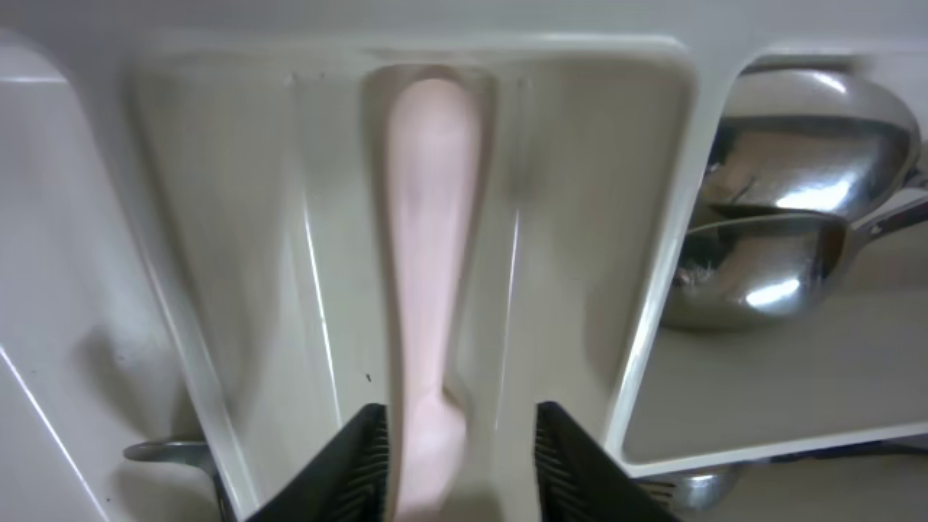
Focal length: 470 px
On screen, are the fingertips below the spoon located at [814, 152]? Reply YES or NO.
YES.

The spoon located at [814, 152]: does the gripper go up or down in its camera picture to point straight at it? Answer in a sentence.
In my own camera frame, to point at the spoon located at [814, 152] I have to go up.

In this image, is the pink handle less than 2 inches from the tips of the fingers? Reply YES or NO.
NO

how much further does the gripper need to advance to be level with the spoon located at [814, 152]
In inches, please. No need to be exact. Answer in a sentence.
The fingertips would draw level with the spoon located at [814, 152] after a forward move of 2 inches.

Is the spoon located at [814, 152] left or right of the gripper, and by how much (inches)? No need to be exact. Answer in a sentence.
Measured sideways from the fingers, the position of the spoon located at [814, 152] is 4 inches right.

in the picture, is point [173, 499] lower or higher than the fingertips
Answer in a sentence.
In the picture, point [173, 499] appears lower than the fingertips.

